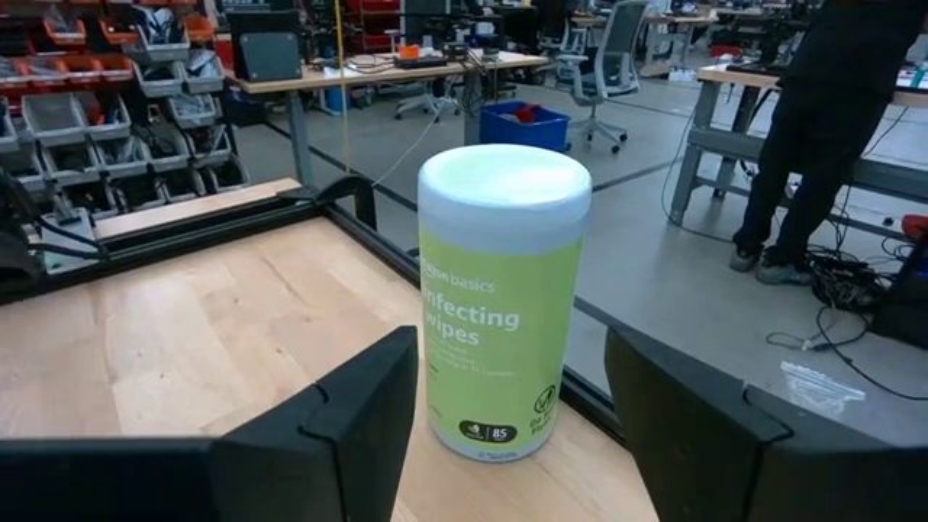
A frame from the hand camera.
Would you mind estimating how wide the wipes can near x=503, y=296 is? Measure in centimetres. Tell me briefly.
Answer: Looks like 9.4cm.
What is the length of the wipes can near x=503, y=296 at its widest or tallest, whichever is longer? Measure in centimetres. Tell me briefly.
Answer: Roughly 22.7cm at its longest.
